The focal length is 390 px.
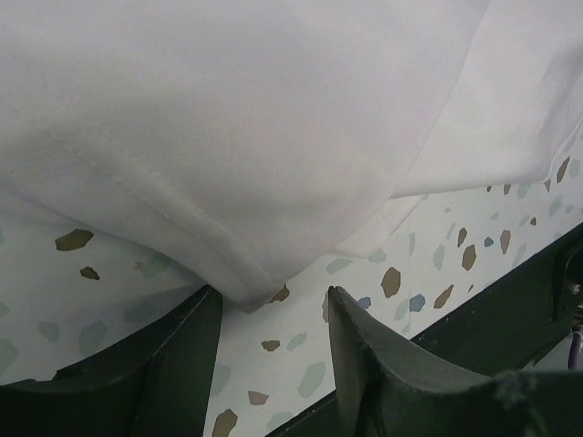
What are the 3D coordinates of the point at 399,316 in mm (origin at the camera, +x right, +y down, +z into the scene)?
(63, 57, 224)

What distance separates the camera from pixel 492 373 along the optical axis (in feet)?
1.028

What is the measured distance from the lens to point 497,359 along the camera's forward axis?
0.310 m

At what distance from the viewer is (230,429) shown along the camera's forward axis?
0.176m

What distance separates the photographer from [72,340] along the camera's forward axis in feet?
0.413

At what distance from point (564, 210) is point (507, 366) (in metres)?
0.138

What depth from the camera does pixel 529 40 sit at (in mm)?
192

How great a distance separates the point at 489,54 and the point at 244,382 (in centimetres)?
18.7

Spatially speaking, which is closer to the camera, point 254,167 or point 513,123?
point 254,167

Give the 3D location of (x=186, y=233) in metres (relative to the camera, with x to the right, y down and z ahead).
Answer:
(-0.031, 0.004, 0.115)

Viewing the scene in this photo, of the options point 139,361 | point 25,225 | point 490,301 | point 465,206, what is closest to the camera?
point 139,361

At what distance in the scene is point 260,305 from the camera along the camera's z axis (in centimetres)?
15.6

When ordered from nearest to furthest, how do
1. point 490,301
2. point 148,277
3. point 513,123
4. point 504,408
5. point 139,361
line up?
1. point 504,408
2. point 139,361
3. point 148,277
4. point 513,123
5. point 490,301

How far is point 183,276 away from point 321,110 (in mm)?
76

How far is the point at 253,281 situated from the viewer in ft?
0.458

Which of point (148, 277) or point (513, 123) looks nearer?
point (148, 277)

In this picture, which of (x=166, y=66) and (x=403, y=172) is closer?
(x=166, y=66)

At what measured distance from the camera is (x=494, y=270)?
271 millimetres

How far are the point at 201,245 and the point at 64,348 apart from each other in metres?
0.058

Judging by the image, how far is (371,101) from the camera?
139mm

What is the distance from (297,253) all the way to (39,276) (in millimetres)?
82

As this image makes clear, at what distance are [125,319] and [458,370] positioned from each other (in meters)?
0.109

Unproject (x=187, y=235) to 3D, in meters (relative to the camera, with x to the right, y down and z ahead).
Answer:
(-0.031, 0.005, 0.116)
